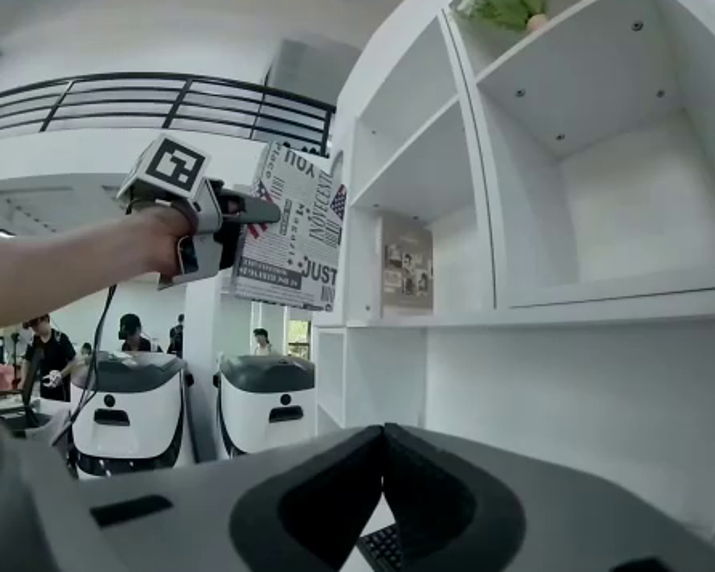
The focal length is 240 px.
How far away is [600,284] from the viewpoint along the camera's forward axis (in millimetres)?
126

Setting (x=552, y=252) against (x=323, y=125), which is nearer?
(x=552, y=252)

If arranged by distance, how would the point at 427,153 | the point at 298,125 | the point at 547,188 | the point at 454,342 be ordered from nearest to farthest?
the point at 547,188 < the point at 427,153 < the point at 454,342 < the point at 298,125

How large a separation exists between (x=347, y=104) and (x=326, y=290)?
2.14 meters

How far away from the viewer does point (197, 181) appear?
231 mm

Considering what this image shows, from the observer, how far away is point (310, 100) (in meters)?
2.32

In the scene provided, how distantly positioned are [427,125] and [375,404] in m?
0.60

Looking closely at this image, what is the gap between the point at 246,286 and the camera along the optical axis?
318mm

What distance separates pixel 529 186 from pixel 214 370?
1.85 m

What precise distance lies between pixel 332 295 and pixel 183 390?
4.046ft

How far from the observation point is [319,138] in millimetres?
2361

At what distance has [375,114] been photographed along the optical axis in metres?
0.65

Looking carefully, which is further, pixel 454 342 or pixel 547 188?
pixel 454 342

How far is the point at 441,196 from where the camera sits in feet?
1.80

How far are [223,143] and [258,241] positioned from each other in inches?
81.28

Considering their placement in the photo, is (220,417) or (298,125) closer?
(220,417)

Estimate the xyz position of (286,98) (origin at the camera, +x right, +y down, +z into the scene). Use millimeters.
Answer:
(-799, -2019, 2266)

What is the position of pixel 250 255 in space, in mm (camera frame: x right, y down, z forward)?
(-147, -43, 325)

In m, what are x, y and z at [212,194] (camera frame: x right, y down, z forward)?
(-0.161, -0.102, 0.246)

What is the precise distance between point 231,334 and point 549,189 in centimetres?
654.0

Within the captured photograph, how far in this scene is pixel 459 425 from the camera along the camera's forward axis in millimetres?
497

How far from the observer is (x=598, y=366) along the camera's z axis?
0.825 feet

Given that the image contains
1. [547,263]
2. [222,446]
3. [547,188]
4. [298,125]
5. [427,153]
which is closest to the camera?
[547,263]
